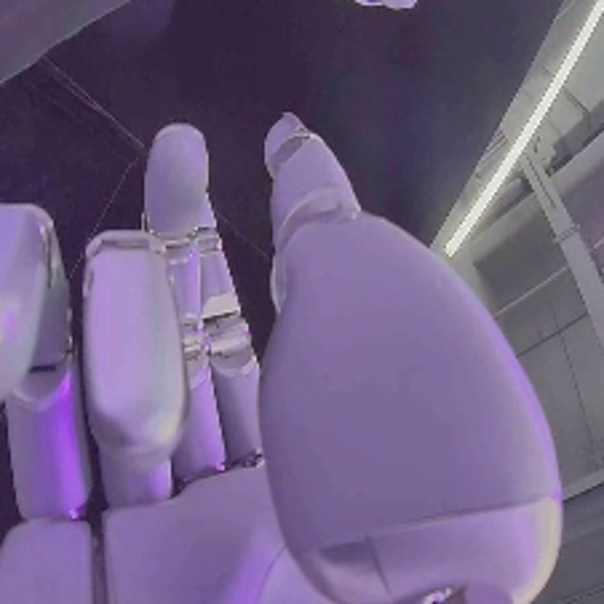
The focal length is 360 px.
does the camera sit more than 5100 millimetres from the spot at pixel (557, 348)
Answer: No
Compute the depth of the spot at pixel (570, 236) in camera coordinates. No need to be exact.
Answer: 1841 millimetres
Tell me if the spot at pixel (332, 54) is beyond 500 millimetres from the camera.
Answer: Yes
whats closer to the camera the spot at pixel (428, 220) or the spot at pixel (249, 209)
Answer: The spot at pixel (249, 209)
Tell me the distance from the viewpoint to the spot at pixel (570, 193). No need to be exact.
Answer: 2188 millimetres
depth of the spot at pixel (378, 70)
No need to be exact.
Answer: 880 millimetres
How much is the distance from the spot at pixel (557, 348) to the spot at pixel (428, 220)? No need to be exact.
Answer: 1713 millimetres
Between the spot at pixel (249, 209) and the spot at pixel (570, 193), how far is it? No need to be exact.
Answer: 2468 millimetres
